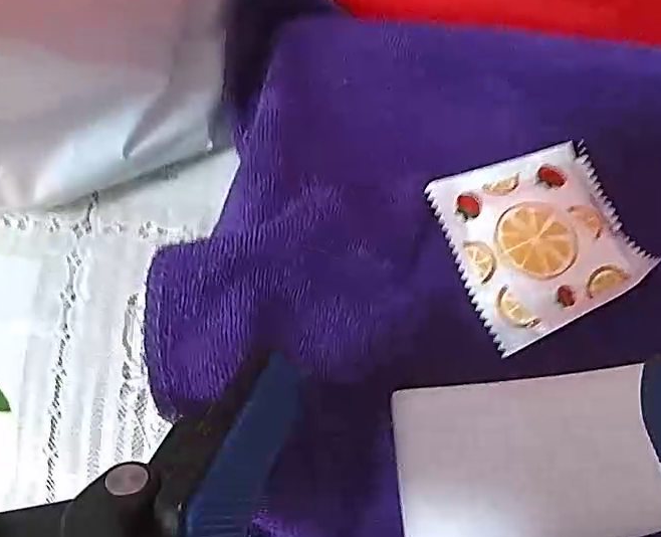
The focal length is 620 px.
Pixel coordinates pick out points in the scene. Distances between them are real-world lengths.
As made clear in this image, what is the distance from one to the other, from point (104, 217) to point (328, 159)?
3.56 inches

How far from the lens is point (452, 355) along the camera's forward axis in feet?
0.636

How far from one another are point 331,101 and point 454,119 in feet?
0.148

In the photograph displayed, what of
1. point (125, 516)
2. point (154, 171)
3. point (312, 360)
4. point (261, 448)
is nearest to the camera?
point (125, 516)

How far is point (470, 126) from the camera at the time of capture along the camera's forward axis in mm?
212

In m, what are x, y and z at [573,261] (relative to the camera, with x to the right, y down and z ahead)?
(0.081, -0.001, 0.195)

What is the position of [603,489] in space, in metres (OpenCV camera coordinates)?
(0.069, 0.061, 0.145)

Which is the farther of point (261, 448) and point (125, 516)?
point (261, 448)

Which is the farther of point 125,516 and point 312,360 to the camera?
point 312,360

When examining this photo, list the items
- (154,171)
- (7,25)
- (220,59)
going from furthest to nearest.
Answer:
(154,171) > (220,59) > (7,25)

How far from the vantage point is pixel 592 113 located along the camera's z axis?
0.210 metres

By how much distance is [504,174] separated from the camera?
0.212 meters

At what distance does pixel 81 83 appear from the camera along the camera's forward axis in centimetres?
16.5

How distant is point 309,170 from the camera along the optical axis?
0.193 metres

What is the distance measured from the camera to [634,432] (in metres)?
0.149

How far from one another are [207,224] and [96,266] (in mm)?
45

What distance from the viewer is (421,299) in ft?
0.658

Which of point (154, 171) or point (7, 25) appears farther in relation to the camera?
point (154, 171)

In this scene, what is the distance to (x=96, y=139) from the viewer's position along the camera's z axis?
0.189 meters

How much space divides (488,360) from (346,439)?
5.3cm

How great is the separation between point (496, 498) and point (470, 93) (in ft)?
0.449

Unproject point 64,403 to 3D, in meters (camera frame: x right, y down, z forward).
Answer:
(-0.094, 0.048, 0.198)

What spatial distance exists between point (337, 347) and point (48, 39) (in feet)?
0.395
